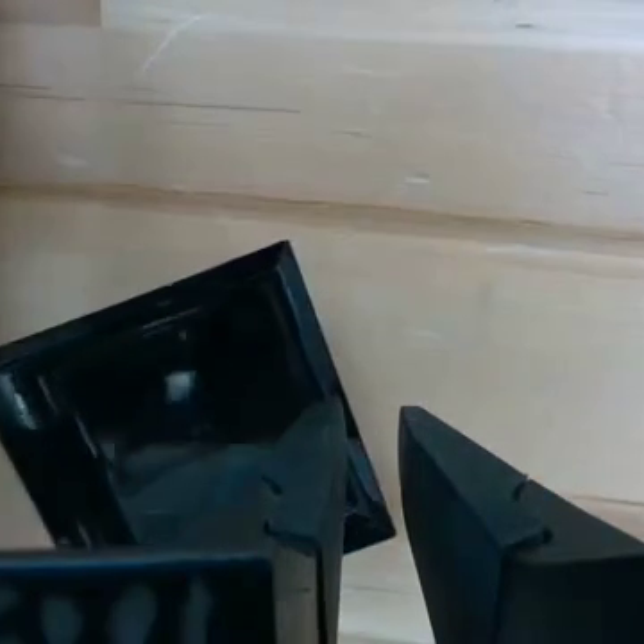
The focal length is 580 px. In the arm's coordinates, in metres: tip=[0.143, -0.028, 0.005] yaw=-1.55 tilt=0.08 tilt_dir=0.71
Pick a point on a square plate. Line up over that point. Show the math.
Square plate: pixel (172, 387)
Where the gripper would land: (370, 397)
Offset right in the image ~ -0.040 m
Offset up in the image ~ 0.004 m
Image right, in the arm's axes = (cos(yaw), sin(yaw)) = (cos(-1.55), sin(-1.55)) = (0.021, -1.000)
Image up, in the arm's axes = (-sin(yaw), cos(yaw)) = (1.000, 0.021)
Move = offset right * image right + offset up * image up = -0.040 * (0.021, -1.000) + 0.004 * (1.000, 0.021) = (0.003, 0.040) m
Target = tip + move = (0.143, -0.028) + (0.003, 0.040) = (0.146, 0.012) m
Distance to move = sqrt(0.003**2 + 0.040**2) = 0.040 m
Lined up already (within 0.02 m)? 0.040 >= 0.02, so no
